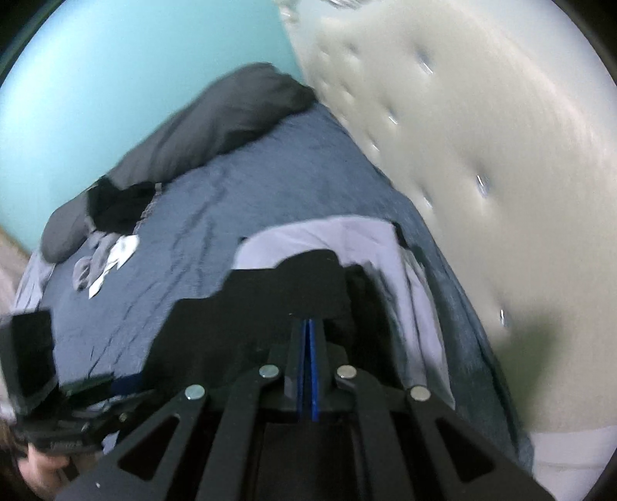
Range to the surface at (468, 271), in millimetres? Roughly 239 millimetres.
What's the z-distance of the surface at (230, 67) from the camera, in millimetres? Roughly 718 millimetres.
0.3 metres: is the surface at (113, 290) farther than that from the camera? Yes.
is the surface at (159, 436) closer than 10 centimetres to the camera Yes.
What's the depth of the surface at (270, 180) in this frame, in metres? Roughly 0.569 metres.
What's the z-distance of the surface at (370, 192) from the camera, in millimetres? Roughly 417 millimetres.
